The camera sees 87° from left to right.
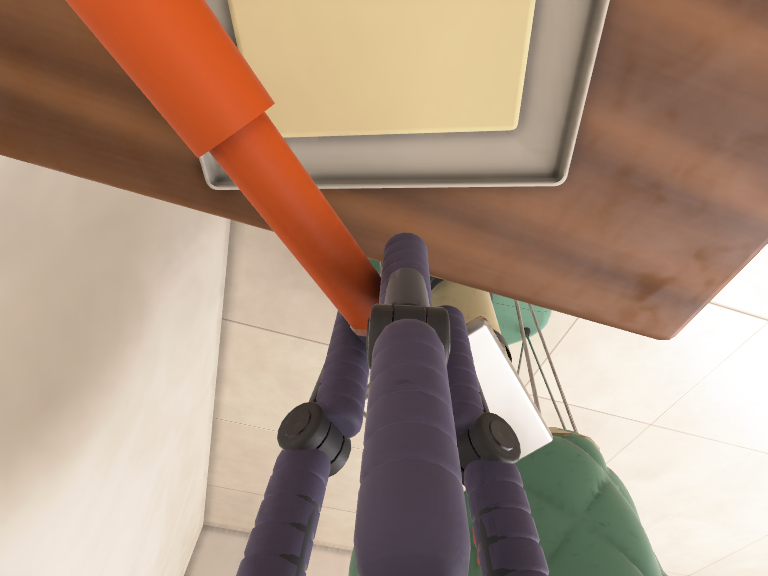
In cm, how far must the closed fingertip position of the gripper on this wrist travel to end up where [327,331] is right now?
130.8

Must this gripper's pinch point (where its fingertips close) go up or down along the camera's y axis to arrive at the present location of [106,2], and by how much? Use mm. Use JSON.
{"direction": "up", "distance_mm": 60}

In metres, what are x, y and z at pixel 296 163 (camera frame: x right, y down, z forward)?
(-0.021, -0.030, 0.097)

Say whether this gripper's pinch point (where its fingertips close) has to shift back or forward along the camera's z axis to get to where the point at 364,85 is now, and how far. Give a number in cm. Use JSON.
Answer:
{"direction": "forward", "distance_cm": 8.5}

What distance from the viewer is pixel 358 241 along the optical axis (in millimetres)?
284

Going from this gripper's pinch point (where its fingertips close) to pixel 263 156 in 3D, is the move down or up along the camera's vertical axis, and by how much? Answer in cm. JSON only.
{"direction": "up", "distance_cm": 3.9}

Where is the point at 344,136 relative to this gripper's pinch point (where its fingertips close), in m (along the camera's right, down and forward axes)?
(-0.029, -0.100, 0.109)

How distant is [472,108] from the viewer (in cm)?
22.0

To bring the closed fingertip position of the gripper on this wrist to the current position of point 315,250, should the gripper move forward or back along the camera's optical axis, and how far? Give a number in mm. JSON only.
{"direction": "back", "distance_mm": 29}

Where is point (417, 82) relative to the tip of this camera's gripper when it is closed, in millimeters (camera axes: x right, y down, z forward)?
(12, -118, 83)

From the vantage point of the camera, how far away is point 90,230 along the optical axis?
0.531 metres

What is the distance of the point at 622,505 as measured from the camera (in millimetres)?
423

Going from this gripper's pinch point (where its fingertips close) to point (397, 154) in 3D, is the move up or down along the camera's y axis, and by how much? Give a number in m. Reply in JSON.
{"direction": "up", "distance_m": 0.090}

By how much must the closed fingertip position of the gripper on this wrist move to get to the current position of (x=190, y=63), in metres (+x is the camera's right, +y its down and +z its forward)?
(-0.043, -0.052, -0.053)

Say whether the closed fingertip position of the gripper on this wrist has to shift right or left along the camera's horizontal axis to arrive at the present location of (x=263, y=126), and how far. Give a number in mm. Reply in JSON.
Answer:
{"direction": "left", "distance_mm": 33}

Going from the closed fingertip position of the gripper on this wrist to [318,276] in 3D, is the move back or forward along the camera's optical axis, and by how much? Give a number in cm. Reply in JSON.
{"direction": "back", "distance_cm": 2.4}

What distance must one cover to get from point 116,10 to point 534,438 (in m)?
0.196

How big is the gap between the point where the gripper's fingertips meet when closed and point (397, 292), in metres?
0.038
